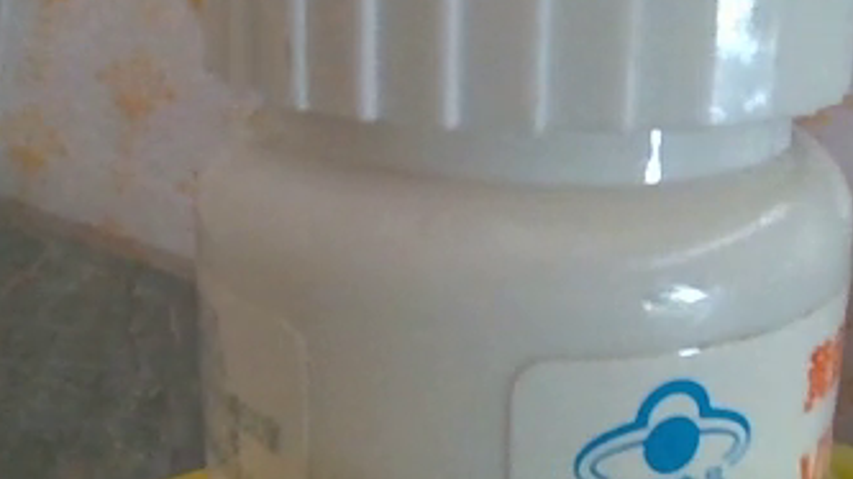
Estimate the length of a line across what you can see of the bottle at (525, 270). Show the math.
Actual span ~ 3.8 cm
Endpoints: (198, 268), (848, 273)
Span in the image = sqrt((848 - 198)**2 + (273 - 268)**2) = 650 px
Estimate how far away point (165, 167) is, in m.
0.70
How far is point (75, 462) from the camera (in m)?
0.46
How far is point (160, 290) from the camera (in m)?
0.62
